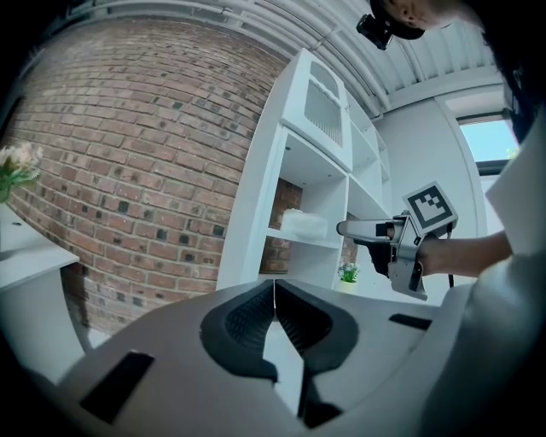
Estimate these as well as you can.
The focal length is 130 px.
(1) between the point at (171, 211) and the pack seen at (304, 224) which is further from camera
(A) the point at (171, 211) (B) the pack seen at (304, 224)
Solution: A
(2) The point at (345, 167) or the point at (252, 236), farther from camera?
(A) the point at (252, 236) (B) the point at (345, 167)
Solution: B
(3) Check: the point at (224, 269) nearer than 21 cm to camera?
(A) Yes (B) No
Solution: B
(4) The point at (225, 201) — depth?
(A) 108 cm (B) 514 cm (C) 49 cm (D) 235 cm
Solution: C
